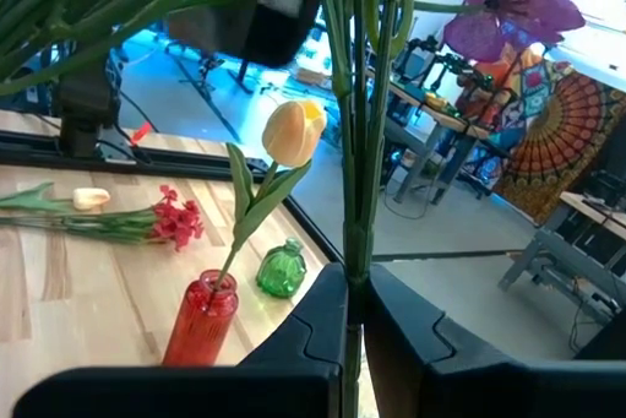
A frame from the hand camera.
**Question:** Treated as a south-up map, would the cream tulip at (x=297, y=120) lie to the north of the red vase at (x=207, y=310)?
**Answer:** no

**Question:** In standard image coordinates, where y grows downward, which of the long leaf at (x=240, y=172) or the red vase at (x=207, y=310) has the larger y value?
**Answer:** the red vase

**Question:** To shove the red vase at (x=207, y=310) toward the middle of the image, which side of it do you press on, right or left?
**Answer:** left

